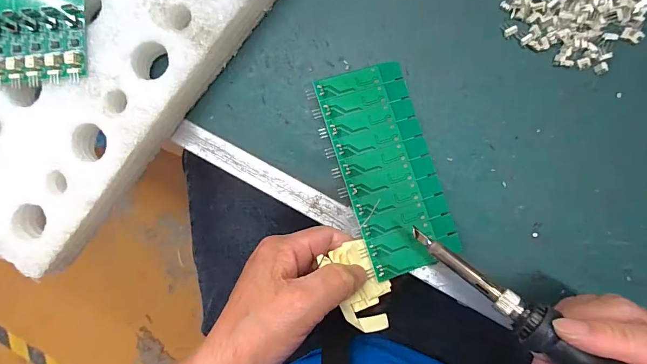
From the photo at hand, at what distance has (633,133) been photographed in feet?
0.834

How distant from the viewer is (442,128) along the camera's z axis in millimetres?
261

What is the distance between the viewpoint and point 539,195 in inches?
10.20

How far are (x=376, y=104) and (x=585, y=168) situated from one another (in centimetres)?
14.7

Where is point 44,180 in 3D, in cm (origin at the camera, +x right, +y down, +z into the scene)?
(-19.1, -0.1, 24.9)

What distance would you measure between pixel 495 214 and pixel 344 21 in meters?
0.172

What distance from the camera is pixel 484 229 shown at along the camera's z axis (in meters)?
0.260

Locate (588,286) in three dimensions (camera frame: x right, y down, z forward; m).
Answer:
(0.177, 0.069, 0.255)

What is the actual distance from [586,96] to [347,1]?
0.175m

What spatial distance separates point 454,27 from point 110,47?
23.5 centimetres

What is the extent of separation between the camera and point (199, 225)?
0.399m

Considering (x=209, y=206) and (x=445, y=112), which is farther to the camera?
(x=209, y=206)

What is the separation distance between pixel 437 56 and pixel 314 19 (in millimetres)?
92

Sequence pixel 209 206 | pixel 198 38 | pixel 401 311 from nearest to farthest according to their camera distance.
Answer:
pixel 198 38 < pixel 209 206 < pixel 401 311

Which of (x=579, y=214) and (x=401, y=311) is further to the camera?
(x=401, y=311)

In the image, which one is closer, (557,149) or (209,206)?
(557,149)

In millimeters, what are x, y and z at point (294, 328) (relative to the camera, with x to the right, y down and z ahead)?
(-15, 78, 200)

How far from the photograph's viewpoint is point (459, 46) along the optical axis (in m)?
0.263

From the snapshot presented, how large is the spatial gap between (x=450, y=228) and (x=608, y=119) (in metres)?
0.127

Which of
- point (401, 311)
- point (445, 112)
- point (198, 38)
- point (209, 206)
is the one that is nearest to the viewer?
point (198, 38)

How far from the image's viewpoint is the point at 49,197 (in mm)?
247

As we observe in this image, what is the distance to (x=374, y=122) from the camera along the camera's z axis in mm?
255

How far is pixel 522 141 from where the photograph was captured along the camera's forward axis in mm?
259
